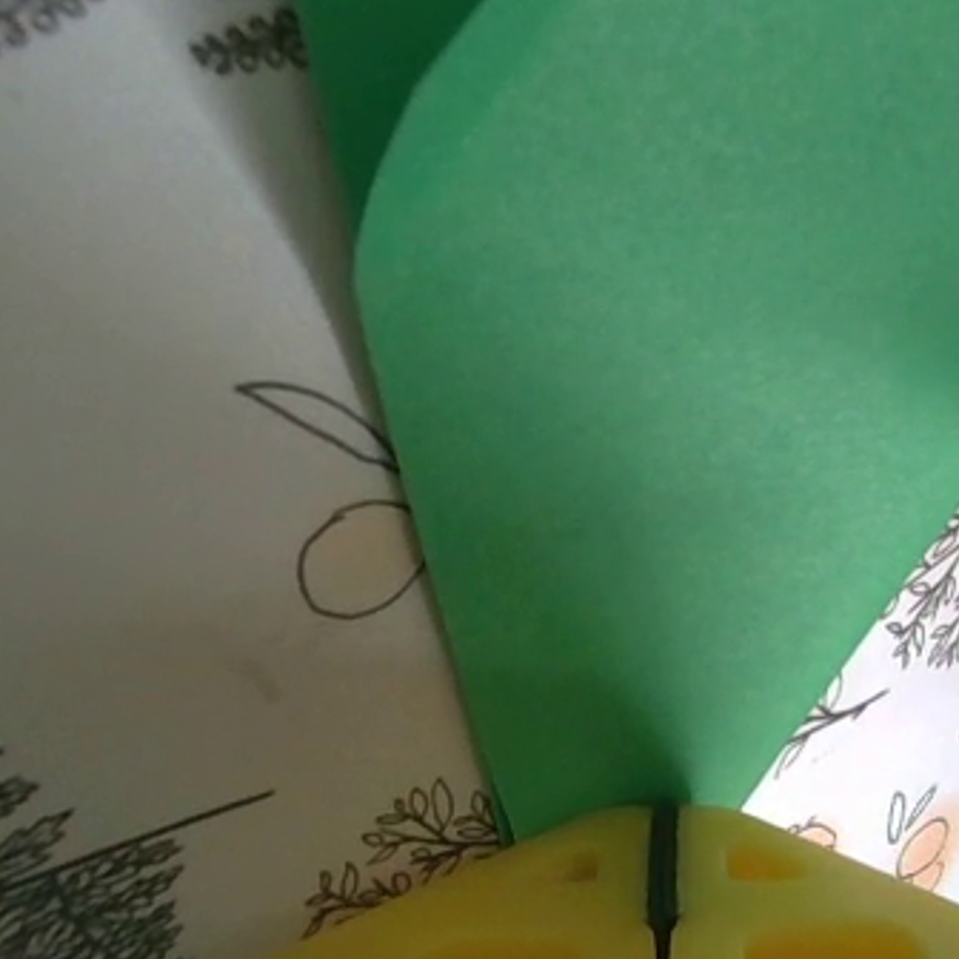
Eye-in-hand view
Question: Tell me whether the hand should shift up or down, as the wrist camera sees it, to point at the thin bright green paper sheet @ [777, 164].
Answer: Up.

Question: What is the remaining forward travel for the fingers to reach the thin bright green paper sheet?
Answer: ~0.007 meters.

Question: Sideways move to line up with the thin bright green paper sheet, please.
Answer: 0.008 meters right.

